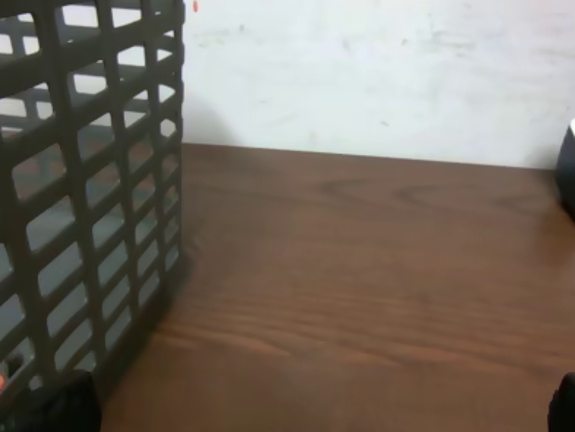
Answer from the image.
pixel (505, 324) depth value = 34cm
range pixel (565, 281) to pixel (505, 324) = 9cm
Euclidean pixel (385, 128)–pixel (242, 8) = 21cm
nearest to cam (pixel (41, 406)|pixel (363, 259)) = pixel (41, 406)
pixel (188, 413) depth value = 28cm
